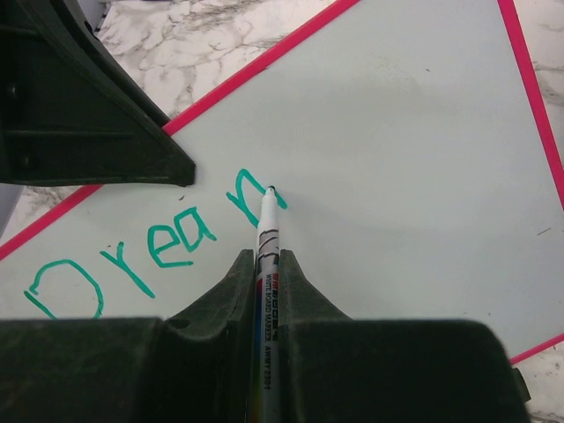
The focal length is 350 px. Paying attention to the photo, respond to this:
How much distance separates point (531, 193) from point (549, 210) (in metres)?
0.018

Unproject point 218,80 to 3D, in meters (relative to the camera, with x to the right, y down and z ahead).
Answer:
(-0.089, -0.181, 0.470)

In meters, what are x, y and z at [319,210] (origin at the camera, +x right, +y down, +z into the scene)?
(0.020, -0.002, 0.200)

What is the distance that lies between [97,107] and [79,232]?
0.081m

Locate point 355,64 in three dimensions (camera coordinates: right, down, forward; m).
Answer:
(0.035, -0.072, 0.168)

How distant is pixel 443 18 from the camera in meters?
0.161

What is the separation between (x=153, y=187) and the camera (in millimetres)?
189

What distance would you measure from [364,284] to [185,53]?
1.473 ft

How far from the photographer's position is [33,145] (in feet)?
0.496

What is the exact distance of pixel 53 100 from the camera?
14.6 cm

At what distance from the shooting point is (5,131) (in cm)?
13.9

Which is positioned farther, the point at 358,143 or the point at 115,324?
the point at 358,143

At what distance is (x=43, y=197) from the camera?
1.744 feet

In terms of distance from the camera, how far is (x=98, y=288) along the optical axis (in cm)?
20.9

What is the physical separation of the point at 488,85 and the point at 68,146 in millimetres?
208

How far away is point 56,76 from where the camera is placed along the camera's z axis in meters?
0.142

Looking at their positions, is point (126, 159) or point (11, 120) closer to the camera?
point (11, 120)

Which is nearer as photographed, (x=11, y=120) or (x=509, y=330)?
(x=11, y=120)

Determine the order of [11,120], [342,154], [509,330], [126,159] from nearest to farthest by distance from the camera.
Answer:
[11,120] → [126,159] → [342,154] → [509,330]

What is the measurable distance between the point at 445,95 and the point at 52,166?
0.641 ft

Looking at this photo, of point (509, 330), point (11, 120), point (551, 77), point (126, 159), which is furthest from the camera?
point (551, 77)

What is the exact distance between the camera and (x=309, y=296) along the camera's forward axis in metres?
0.097

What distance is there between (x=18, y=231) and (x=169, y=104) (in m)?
0.312
